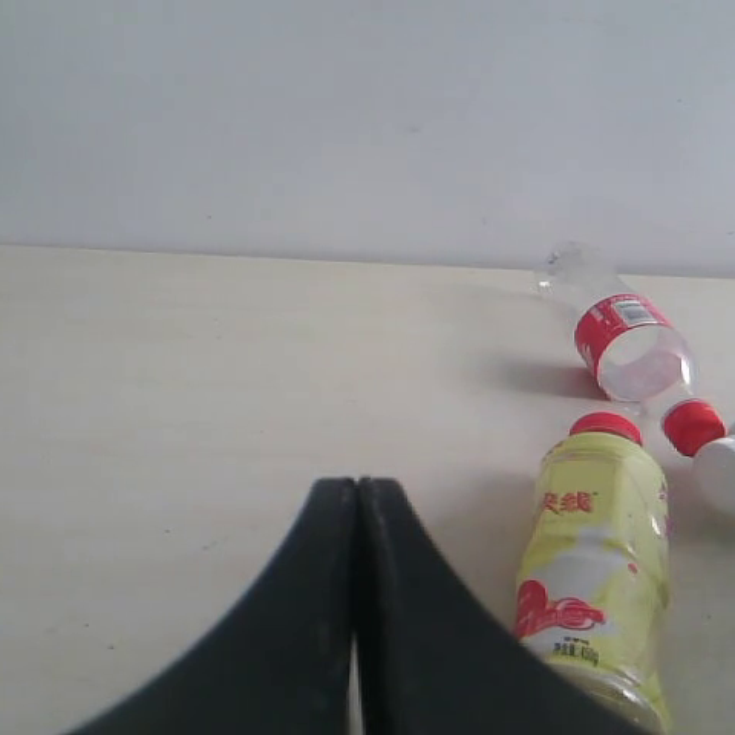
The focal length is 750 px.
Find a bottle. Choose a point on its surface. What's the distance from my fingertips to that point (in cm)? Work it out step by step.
Where the fingertips would meet: pixel (366, 534), depth ≈ 12.0 cm
Bottle: pixel (594, 562), depth ≈ 31.1 cm
Forward = object depth - fingertip depth = 31.1 - 12.0 = 19.1 cm
Right of the fingertips ≈ 9.6 cm
Down from the fingertips ≈ 6.2 cm
Straight-line distance = √(forward² + right² + down²) = √(19.1² + 9.6² + 6.2²) = 22.3 cm
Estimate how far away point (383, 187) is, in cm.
67.2
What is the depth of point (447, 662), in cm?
6.9
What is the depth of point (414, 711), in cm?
6.1
